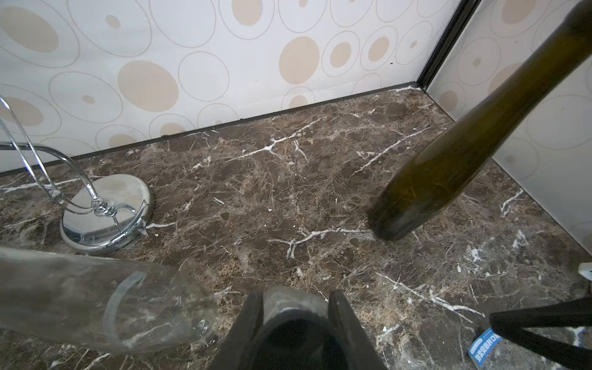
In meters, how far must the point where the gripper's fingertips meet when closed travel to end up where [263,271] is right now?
0.27

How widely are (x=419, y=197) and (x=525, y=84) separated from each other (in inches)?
5.63

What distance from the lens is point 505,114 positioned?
0.18m

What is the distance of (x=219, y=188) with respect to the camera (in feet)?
1.40

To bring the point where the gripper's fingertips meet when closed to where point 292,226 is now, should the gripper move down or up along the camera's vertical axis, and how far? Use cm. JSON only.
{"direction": "down", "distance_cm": 2.5}

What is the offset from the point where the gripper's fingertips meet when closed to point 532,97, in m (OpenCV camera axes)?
(0.192, -0.116, 0.071)

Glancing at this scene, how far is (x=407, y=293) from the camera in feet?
1.12

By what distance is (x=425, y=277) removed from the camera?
35.5 centimetres

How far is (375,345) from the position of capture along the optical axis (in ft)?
1.00

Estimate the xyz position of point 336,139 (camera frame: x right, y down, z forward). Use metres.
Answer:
(0.106, -0.101, 0.506)

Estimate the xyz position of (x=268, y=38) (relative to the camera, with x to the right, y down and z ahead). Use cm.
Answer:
(-5.4, -28.9, 43.9)

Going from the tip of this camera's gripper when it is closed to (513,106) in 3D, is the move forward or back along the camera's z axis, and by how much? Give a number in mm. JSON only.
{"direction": "forward", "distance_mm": 80}

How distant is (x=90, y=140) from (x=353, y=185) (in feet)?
1.94

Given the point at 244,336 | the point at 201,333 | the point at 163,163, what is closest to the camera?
the point at 244,336

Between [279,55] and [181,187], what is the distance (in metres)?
0.35

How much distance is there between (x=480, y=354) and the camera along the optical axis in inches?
11.89

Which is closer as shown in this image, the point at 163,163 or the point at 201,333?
the point at 201,333

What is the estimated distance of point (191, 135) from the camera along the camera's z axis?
0.50 metres

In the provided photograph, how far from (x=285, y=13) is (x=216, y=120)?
277 mm

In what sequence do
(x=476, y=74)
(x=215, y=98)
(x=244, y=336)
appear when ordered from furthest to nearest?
(x=476, y=74) → (x=215, y=98) → (x=244, y=336)

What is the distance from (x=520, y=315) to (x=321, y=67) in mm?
539

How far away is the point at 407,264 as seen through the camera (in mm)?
364

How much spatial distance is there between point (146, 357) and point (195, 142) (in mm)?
375

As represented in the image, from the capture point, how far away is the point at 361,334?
0.07 m

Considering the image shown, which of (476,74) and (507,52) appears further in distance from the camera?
(476,74)

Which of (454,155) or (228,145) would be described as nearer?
(454,155)

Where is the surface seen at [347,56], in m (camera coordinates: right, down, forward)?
(0.140, -0.307, 0.533)
